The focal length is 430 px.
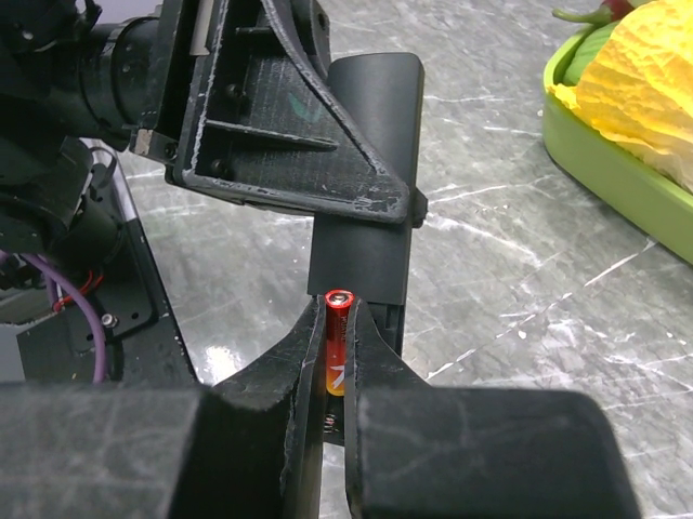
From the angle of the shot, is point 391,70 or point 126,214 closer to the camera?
point 391,70

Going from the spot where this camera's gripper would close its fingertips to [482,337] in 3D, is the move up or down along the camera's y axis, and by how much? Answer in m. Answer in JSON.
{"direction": "down", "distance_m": 0.049}

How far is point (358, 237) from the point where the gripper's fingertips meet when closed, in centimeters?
2.8

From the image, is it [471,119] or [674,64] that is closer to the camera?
[674,64]

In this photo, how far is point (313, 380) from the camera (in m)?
0.08

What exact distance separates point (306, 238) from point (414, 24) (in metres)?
0.34

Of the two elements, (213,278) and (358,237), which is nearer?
(358,237)

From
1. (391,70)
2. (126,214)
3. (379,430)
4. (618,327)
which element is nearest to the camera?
(379,430)

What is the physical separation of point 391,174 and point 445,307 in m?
0.24

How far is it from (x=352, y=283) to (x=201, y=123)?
8.1cm

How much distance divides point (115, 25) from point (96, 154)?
1.043ft

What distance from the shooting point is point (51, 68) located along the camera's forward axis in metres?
0.20

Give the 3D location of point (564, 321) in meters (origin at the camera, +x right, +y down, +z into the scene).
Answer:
(0.179, 0.055, 0.359)

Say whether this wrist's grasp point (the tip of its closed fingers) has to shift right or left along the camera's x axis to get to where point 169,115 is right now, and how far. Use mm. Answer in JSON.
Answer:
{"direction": "left", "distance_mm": 65}

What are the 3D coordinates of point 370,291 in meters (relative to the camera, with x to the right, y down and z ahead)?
(0.006, 0.013, 0.157)

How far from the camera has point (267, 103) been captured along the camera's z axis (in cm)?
16.6

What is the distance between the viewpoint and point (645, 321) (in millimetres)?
356

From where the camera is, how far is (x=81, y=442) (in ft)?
0.10

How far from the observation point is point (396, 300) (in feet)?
0.52

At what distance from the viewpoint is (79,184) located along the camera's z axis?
31.6 cm

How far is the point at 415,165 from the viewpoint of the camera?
0.16 m

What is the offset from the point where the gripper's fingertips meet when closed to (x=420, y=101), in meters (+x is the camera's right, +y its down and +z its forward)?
(0.030, -0.077, 0.009)

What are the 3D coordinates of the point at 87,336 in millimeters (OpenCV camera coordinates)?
(-229, 68, 362)

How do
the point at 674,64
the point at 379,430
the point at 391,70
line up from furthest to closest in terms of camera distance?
1. the point at 674,64
2. the point at 391,70
3. the point at 379,430

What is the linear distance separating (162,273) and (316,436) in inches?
14.03

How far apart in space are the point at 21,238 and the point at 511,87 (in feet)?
1.61

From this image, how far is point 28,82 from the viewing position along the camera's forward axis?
19.5 centimetres
